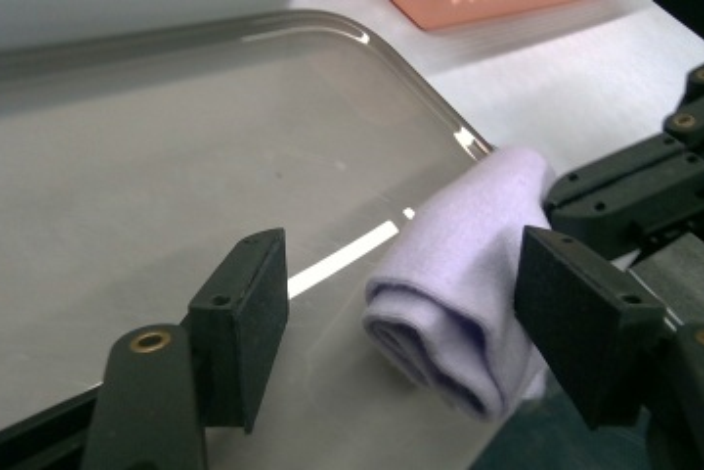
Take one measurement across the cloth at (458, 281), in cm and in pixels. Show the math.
True size ≈ 3.2 cm
Endpoints: (370, 278), (514, 284)
Apparent size = √((514 - 370)² + (284 - 278)²) = 144 px
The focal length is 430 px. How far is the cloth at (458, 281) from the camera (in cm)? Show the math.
Depth = focal length · true size / apparent size = 430 · 3.2 / 144 = 9.6 cm
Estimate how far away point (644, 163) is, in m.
0.12
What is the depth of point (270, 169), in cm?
14.6
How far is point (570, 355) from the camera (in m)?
0.08
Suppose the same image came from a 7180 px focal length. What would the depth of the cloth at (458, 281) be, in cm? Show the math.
Depth = focal length · true size / apparent size = 7180 · 3.2 / 144 = 159.6 cm
